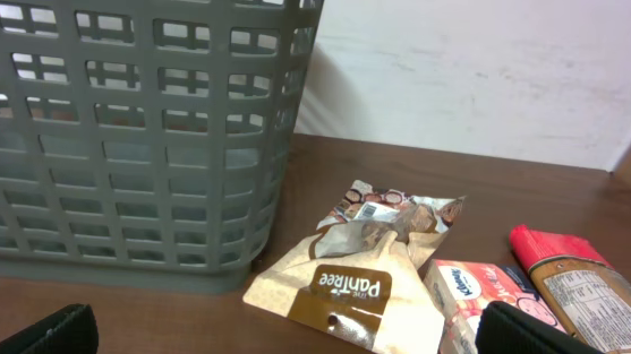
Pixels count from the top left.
Tell me how far into the scene the packet at (342, 286) sits, measured from the camera.
A: 0.453 metres B: 0.301 metres C: 0.133 metres D: 0.201 metres
B
Tell me if the packet at (342, 286) is further right than the fingers.
A: Yes B: No
A
